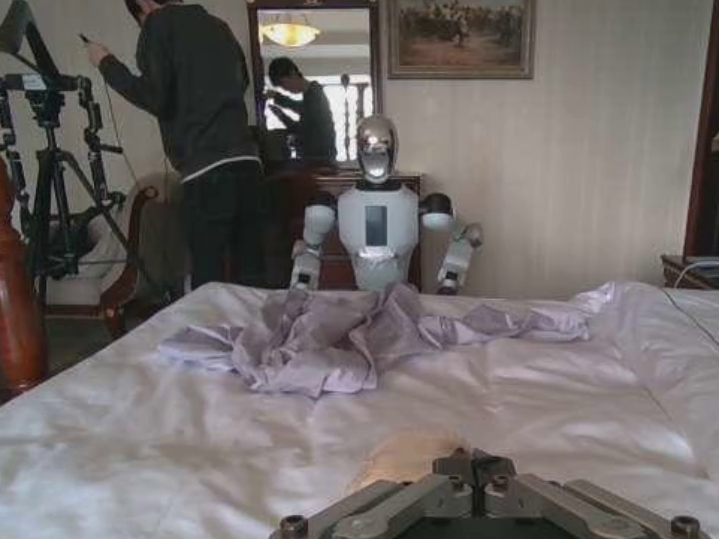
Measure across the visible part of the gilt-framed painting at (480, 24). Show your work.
Real span ≈ 77.3 cm
Edges: (390, 24), (532, 24)
Apparent span = 532 - 390 = 142 px
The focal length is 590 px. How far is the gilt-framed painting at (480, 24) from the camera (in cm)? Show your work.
Distance = focal length · real span / apparent span = 590 · 77.3 / 142 = 321.2 cm
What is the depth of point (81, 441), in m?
0.781
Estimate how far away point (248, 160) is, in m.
2.360
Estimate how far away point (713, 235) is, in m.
3.369
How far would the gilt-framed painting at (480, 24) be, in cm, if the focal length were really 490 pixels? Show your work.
Distance = focal length · real span / apparent span = 490 · 77.3 / 142 = 266.7 cm
